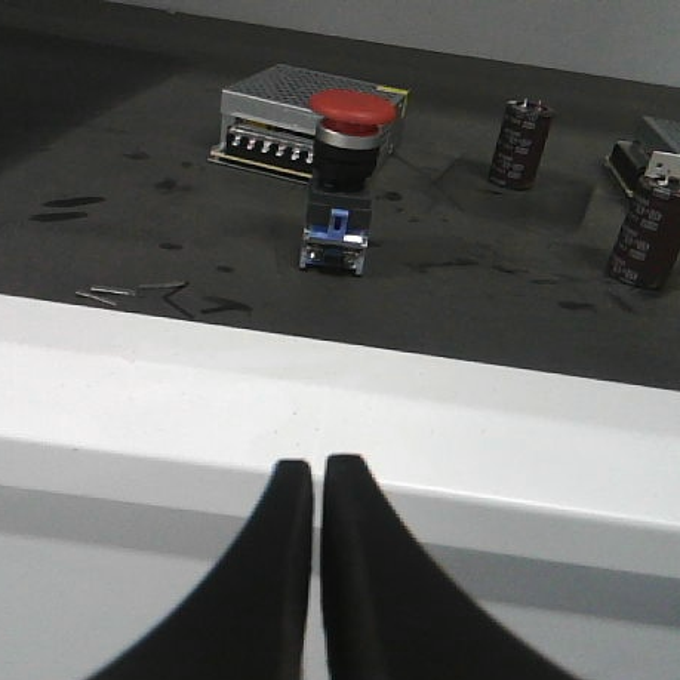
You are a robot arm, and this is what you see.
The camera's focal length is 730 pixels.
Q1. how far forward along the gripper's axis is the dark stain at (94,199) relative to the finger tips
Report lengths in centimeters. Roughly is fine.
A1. 28

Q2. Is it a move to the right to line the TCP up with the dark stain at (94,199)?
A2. nope

